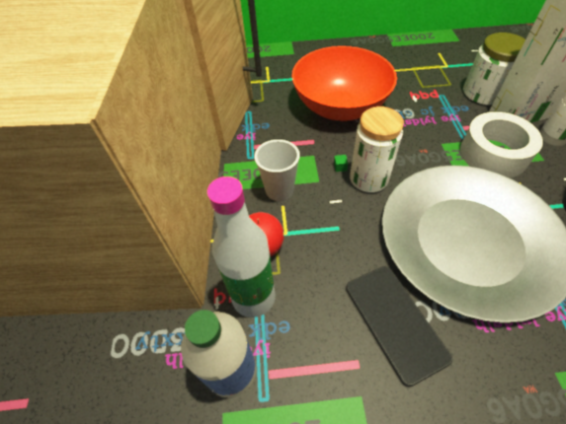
* **the bottle at x=218, y=353 camera range (mm):** 331
* **nearer of the cup at x=278, y=160 and the phone at x=398, y=326:** phone
* **estimated depth of the spot at pixel x=140, y=255 (mm):** 378
* **estimated 3D distance, the cup at x=278, y=160 to the bottle at x=218, y=353 (mm):** 342
* **dist the phone at x=398, y=326 to the spot at pixel x=436, y=343 (mm):** 48
